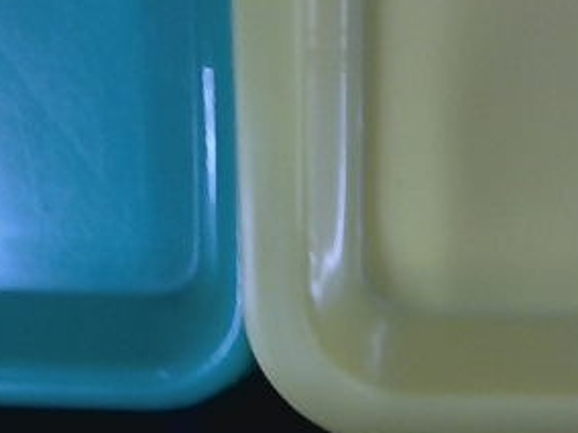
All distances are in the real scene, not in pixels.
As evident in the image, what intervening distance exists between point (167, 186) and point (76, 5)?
4.6 centimetres

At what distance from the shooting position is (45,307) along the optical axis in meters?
0.237

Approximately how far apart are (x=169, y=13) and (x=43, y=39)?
0.099ft

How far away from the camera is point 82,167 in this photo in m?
0.231

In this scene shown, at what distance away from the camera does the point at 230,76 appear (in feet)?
0.647

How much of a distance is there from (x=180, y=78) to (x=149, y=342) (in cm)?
6.3

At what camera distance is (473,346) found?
0.221 m

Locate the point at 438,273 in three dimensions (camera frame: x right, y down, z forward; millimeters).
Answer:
(36, 14, 228)

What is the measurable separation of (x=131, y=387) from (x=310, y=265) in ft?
0.168

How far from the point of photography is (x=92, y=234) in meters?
0.235

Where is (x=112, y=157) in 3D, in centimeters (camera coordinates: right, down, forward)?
(-4.2, -1.4, 22.9)

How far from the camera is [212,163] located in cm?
22.5

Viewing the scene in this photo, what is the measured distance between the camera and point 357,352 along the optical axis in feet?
0.698

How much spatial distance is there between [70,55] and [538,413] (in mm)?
134

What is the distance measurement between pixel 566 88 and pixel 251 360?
9.5 centimetres

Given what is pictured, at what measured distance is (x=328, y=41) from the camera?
20.1 cm

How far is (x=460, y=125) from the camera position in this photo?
0.719 feet

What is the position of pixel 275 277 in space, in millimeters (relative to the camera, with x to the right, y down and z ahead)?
(-3, 13, 204)
